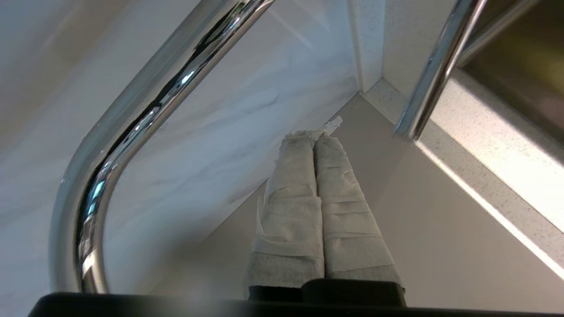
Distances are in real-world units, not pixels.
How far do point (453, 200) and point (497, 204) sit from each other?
0.193 ft

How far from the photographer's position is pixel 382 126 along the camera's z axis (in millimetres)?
487

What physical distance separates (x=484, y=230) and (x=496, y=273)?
67 mm

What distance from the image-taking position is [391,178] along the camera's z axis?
1.601 feet

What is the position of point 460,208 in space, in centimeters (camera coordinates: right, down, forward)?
(28.6, 8.0, 45.6)

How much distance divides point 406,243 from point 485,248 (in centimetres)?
11.6

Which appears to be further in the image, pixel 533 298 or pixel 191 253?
pixel 191 253

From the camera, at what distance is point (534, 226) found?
1.321ft

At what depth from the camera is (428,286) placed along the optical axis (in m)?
0.462

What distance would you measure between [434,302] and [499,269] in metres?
0.111

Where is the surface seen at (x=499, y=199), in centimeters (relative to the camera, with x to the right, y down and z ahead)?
(32.1, 5.9, 41.9)

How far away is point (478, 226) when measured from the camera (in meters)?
0.446

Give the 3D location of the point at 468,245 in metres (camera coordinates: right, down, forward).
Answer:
(0.295, 0.136, 0.449)

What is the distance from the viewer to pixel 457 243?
0.454 metres

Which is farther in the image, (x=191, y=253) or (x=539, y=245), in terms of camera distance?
(x=191, y=253)

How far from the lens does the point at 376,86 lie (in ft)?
1.575

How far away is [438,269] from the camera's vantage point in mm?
460

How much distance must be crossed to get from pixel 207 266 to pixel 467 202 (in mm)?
498

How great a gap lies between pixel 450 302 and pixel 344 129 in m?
0.331

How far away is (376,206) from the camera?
494 millimetres
